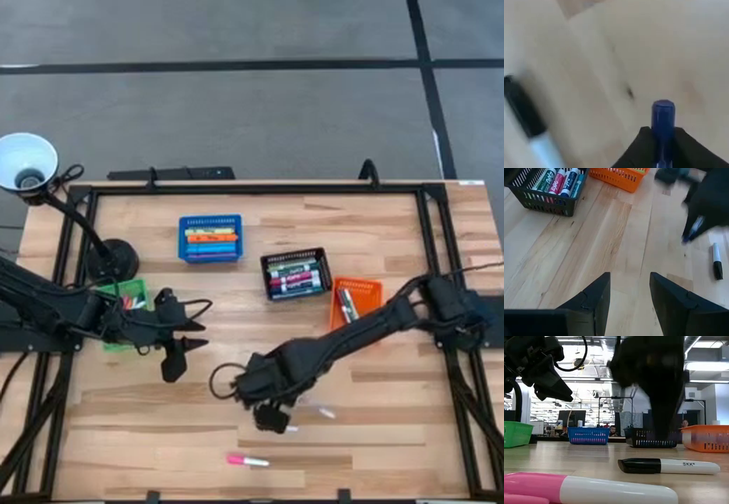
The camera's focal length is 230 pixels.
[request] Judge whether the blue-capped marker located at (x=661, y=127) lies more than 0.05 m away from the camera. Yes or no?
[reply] Yes.
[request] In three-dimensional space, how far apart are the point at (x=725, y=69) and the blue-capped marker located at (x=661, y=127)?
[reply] Roughly 0.047 m.
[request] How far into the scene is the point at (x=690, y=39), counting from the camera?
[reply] Roughly 0.112 m.
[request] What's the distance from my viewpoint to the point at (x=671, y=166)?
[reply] Roughly 0.090 m.
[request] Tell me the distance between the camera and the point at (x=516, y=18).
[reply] Roughly 0.123 m.
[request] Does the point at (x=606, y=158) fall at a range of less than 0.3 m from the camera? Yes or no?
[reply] Yes.
